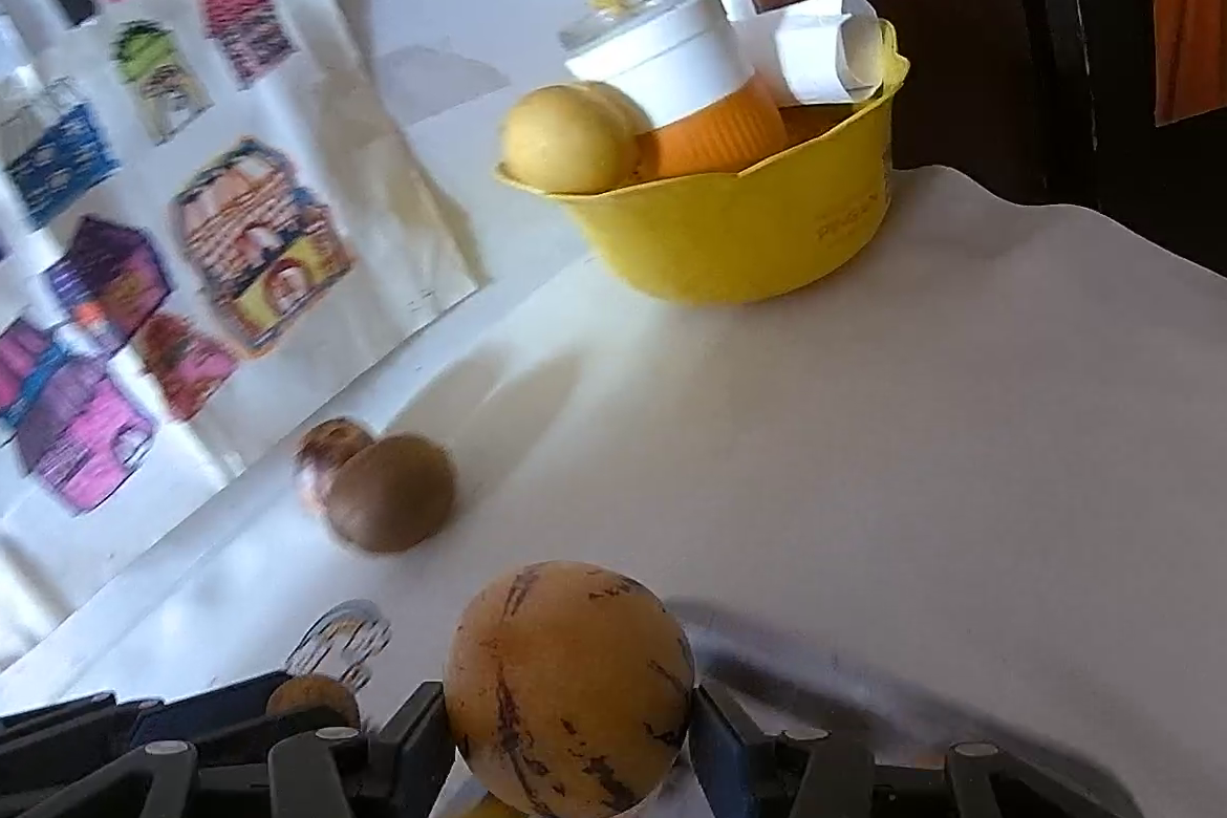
With depth measured from the camera, does `depth(the bigger striped fruit near (572, 672)) > depth(the kiwi near (391, 493))` hold?
Options: no | yes
Answer:
no
Is the kiwi near (391, 493) closer to the right or left edge of the photo?
Options: right | left
Answer:
left
To push the kiwi near (391, 493) off the nearer of the photo's left and right edges, which side of it do I poke, left or right?
Options: right | left
Answer:
right
